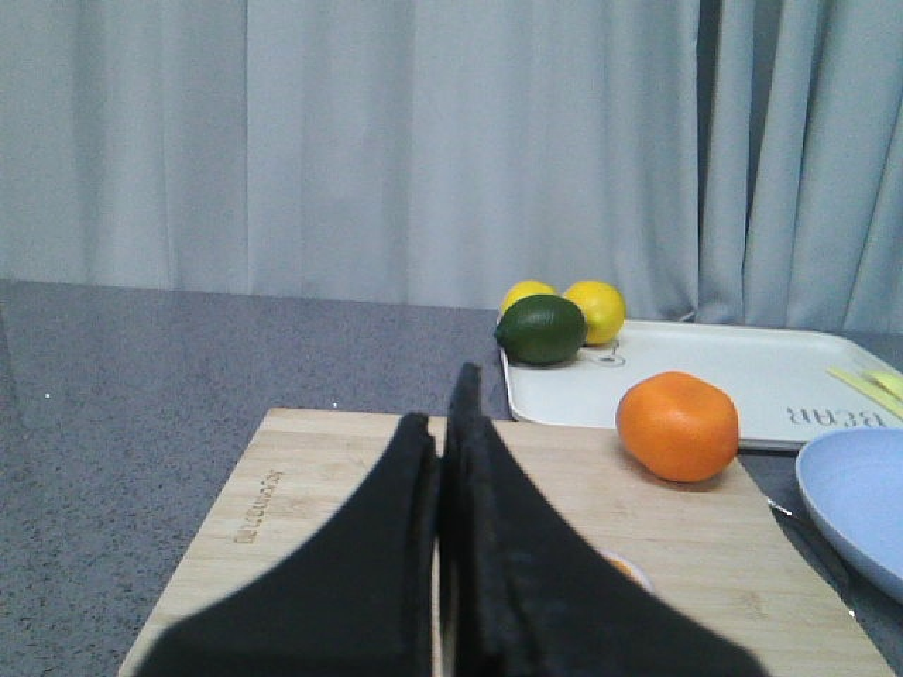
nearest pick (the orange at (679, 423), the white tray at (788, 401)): the orange
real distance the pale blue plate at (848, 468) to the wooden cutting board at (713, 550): 16.7 cm
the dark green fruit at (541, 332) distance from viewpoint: 62.1 cm
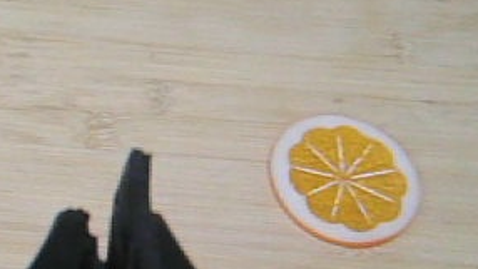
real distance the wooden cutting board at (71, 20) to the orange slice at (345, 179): 13.7 cm
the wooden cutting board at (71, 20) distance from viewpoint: 36.9 cm
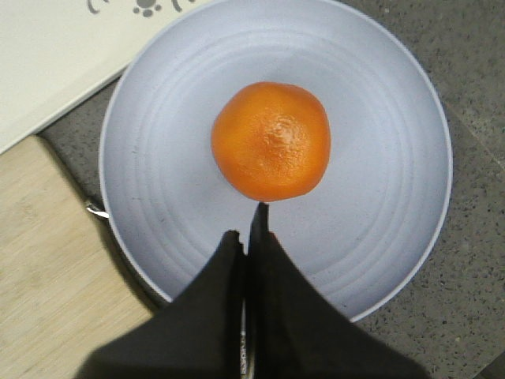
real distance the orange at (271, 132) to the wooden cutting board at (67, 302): 17.0 cm
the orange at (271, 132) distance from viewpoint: 21.8 cm
